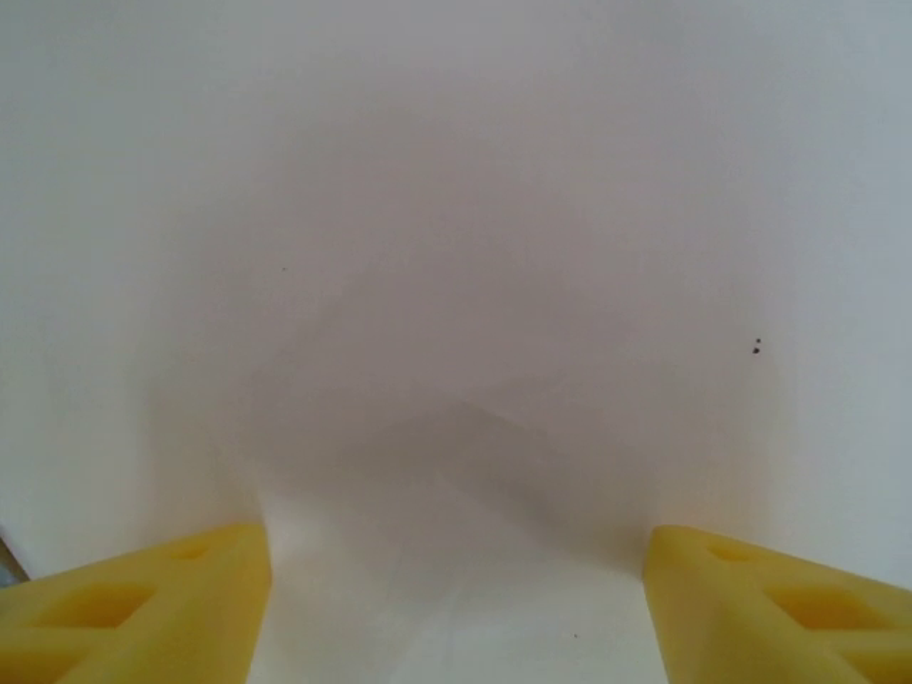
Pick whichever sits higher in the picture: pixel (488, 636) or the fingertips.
The fingertips are higher in the picture.
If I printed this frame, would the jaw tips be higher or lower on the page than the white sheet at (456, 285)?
The jaw tips are lower in the frame.
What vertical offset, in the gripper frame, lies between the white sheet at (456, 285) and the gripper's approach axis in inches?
1.7 inches up relative to the gripper axis.
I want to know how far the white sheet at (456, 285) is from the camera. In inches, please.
3.3 inches or so.
